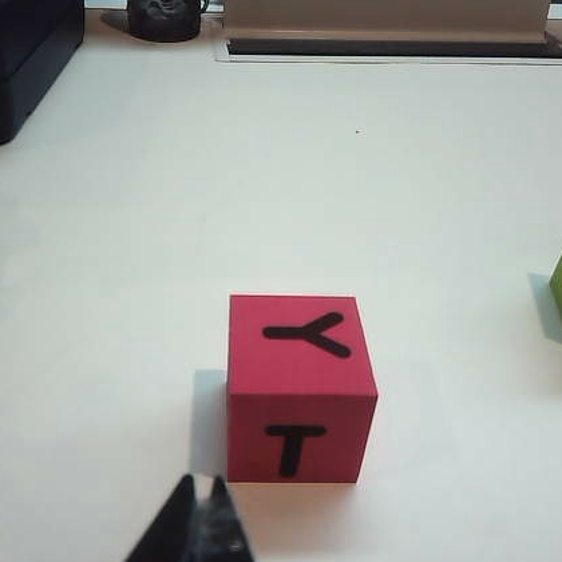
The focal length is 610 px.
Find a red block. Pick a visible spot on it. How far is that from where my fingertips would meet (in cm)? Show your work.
Where the fingertips would meet: pixel (200, 500), depth ≈ 9.5 cm
Red block: pixel (300, 376), depth ≈ 20.5 cm
Forward = object depth − fingertip depth = 20.5 − 9.5 = 11.0 cm
Right of the fingertips ≈ 2.3 cm
Down from the fingertips ≈ 0.3 cm
Distance = √(forward² + right² + down²) = √(11.0² + 2.3² + 0.3²) = 11.2 cm
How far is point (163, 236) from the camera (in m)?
0.352
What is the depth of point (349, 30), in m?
0.680
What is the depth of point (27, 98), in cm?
44.8
